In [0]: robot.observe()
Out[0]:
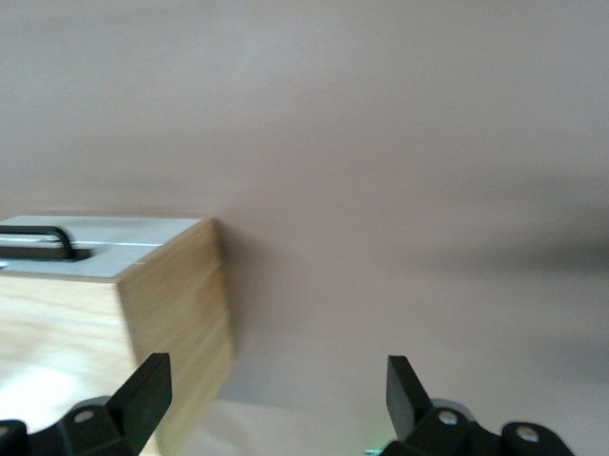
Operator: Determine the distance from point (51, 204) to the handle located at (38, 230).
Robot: Just about 21.9 centimeters.
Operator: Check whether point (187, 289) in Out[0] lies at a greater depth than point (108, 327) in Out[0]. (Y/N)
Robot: Y.
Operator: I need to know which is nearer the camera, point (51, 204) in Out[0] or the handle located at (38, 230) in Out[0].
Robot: Looks like the handle located at (38, 230) in Out[0].
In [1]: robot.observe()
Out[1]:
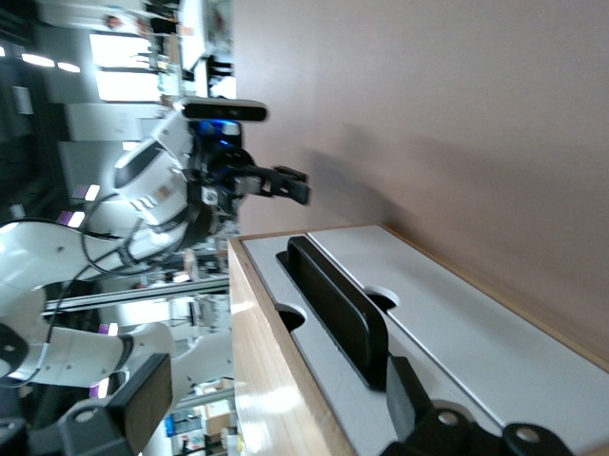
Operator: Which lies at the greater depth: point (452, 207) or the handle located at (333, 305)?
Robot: Point (452, 207).
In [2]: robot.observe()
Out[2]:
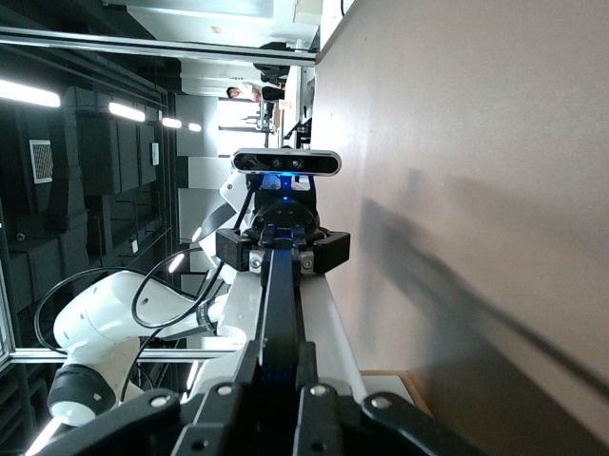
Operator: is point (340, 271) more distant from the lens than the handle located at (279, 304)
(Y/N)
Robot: Y.
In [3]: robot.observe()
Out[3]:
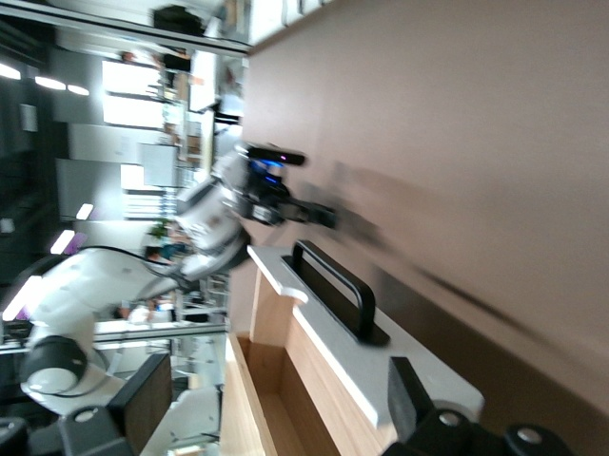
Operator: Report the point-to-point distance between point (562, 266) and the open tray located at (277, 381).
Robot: approx 40.1 centimeters
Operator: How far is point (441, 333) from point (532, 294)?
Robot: It's about 12.4 centimeters.
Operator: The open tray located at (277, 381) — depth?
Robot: I'd estimate 53.8 centimeters.
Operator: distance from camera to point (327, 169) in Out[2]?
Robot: Point (327, 169) in Out[2] sits about 33.4 centimeters away.
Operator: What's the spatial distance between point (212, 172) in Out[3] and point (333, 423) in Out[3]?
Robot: Around 43.1 centimeters, point to point.
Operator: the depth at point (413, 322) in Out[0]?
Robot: Looks like 51.1 centimeters.
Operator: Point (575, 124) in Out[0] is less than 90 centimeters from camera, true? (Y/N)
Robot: Y.
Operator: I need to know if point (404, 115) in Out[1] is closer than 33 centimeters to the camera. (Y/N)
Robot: N.
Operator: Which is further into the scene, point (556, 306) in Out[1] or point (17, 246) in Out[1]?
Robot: Point (17, 246) in Out[1], it's more distant.
